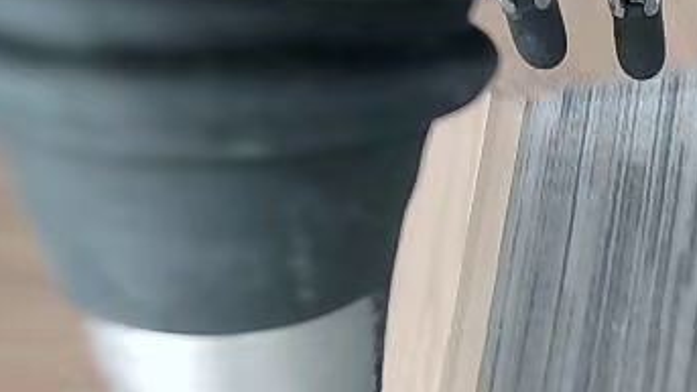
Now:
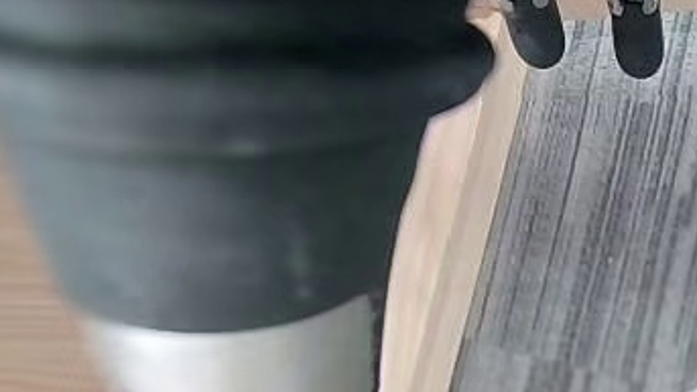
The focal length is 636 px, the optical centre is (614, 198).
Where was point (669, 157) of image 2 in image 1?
[665, 215]
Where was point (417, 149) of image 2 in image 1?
on the gripper
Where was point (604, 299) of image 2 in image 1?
[613, 363]
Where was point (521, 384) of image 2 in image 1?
out of view
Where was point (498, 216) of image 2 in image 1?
[500, 284]
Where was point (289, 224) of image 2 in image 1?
on the gripper
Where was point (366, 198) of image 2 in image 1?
on the gripper
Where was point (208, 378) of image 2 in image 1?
on the gripper
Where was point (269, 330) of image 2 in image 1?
on the gripper
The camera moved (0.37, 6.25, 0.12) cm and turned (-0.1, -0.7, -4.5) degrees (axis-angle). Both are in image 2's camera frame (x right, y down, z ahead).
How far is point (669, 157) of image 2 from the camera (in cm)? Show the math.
In image 1: (665, 215)
Lens distortion: small
Corrected for the turn = (665, 215) rotated by (0.1, 0.7, 4.5) degrees = (671, 218)
Parallax in y = 218 − 157 = 61 px
Pixels from centre = 218 − 198 = 20 px
Depth = (focal length × move down − pixels from centre × move ahead) ÷ parallax = (636 × 6.25 − 20 × 0.12) ÷ 61 = (3975 − 2.4) ÷ 61 = 3972.6 ÷ 61 = 65.1 cm
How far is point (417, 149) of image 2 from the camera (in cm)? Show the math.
In image 1: it moves with the camera, so can't triangulate
Estimated depth ≈ 7.0 cm
